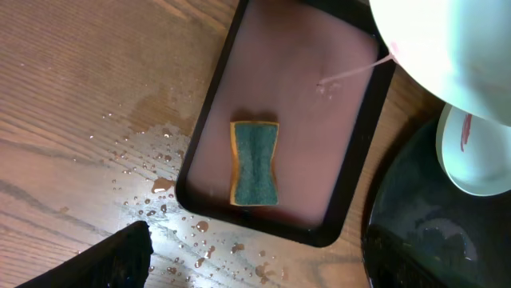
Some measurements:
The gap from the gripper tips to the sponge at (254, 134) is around 7 in.
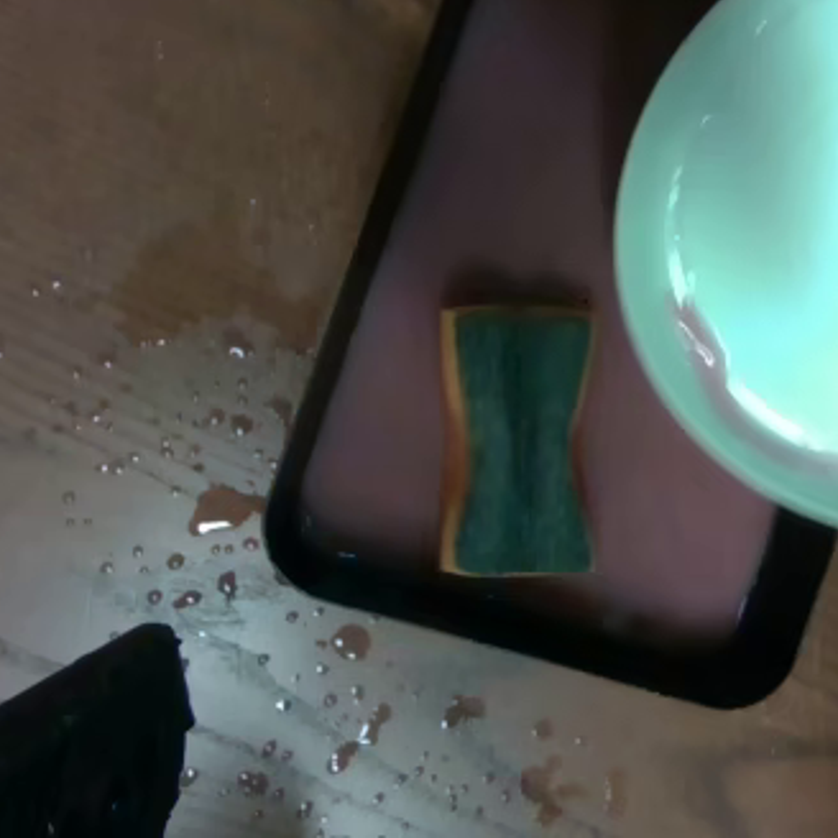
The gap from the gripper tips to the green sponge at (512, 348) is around 7 in.
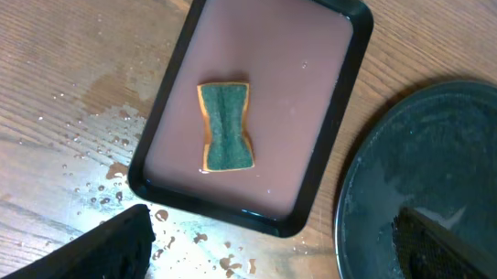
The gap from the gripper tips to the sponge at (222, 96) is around 9 in.
